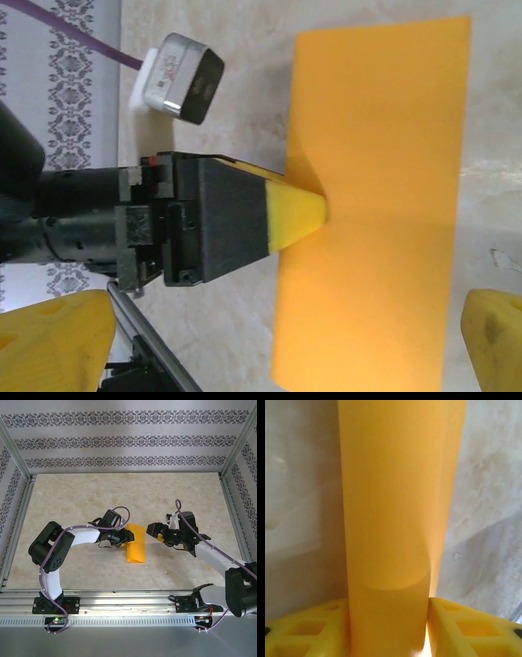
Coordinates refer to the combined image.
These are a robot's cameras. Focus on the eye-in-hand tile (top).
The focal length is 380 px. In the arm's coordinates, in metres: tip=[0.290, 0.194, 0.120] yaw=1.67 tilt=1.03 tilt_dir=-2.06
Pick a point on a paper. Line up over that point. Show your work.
Paper: pixel (383, 124)
Going straight down, the gripper lands at: (497, 257)
Gap right in the picture ≈ -0.054 m
Gap up in the picture ≈ 0.063 m
Picture right, in the arm's axes = (cos(yaw), sin(yaw)) = (cos(1.67), sin(1.67)) = (-0.099, 0.995)
Picture up, in the arm's axes = (-sin(yaw), cos(yaw)) = (-0.995, -0.099)
Move = gap right * picture right + gap up * picture up = -0.054 * (-0.099, 0.995) + 0.063 * (-0.995, -0.099) = (-0.057, -0.060) m
New position = tip + move = (0.290, 0.194) + (-0.057, -0.060) = (0.233, 0.134) m
Length of the move = sqrt((-0.057)^2 + (-0.060)^2) = 0.083 m
Already lined up (within 0.02 m)? 0.083 >= 0.02, so no
